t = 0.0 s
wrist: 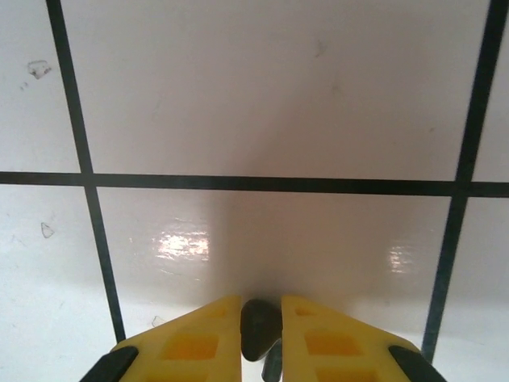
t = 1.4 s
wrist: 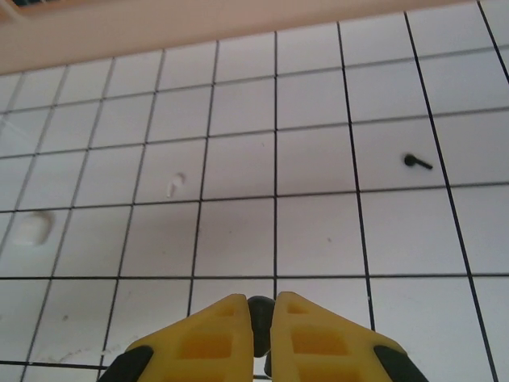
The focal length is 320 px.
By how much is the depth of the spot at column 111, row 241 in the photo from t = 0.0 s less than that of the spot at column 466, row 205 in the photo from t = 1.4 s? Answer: 25.2 cm
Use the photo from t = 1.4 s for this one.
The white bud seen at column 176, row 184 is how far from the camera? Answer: 43.9 cm
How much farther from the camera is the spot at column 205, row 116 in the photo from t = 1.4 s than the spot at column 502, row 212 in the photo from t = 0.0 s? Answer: 40.4 cm
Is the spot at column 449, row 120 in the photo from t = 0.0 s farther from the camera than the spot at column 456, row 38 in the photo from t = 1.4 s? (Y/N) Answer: N
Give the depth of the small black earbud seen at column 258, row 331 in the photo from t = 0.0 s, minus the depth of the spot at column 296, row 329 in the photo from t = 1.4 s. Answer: 2.2 cm
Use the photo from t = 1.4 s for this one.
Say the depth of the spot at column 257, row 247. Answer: 37.8 cm
